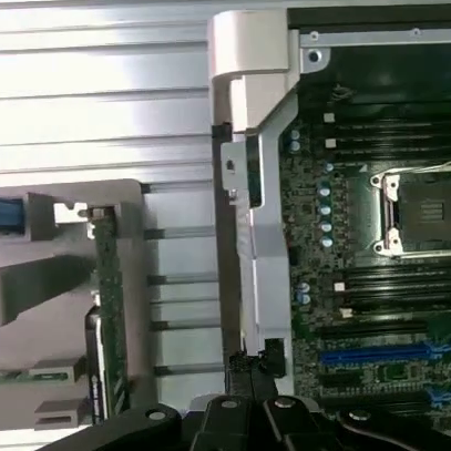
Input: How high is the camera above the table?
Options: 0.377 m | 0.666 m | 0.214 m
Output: 0.377 m
